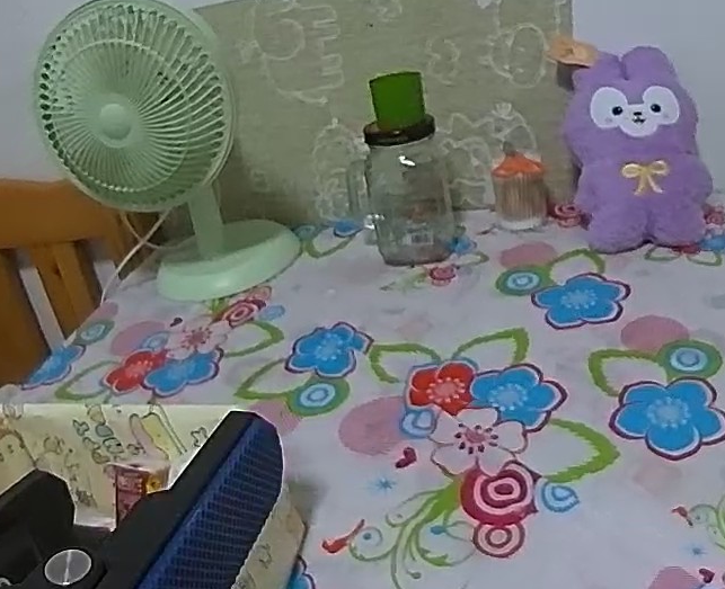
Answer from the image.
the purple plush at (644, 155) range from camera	0.615 metres
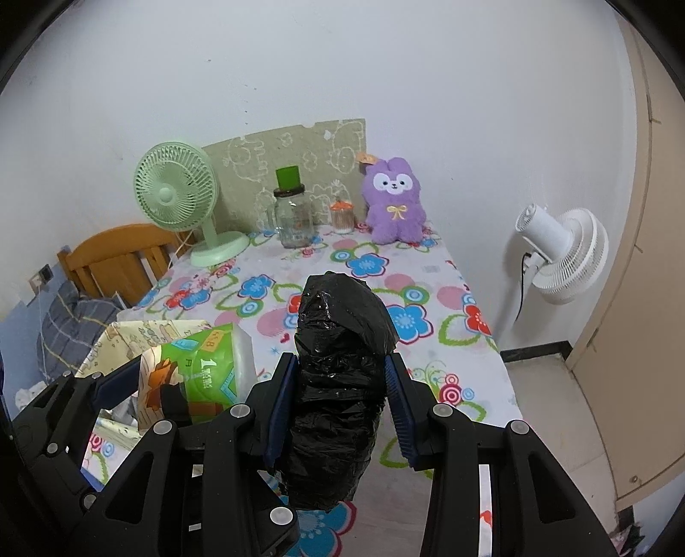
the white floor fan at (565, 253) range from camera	0.489 metres
